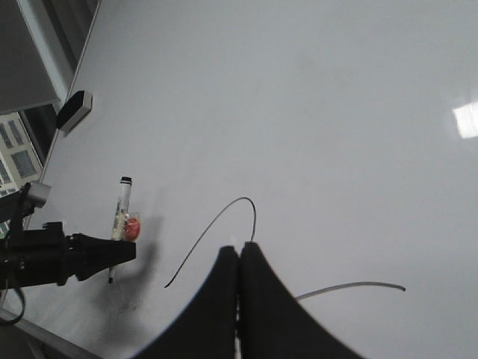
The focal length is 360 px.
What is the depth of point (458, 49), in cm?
31.5
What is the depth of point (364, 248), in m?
0.324
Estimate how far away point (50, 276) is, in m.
0.383
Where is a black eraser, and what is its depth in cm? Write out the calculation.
Pixel: (72, 110)
Opposite edges: (57, 127), (91, 93)
Size in the image = sqrt((91 - 57)**2 + (127 - 93)**2) = 48 px
Actual size ~ 10.1 cm
Distance = focal length * actual size / size in the image = 360 * 10.1 / 48 = 75.8 cm
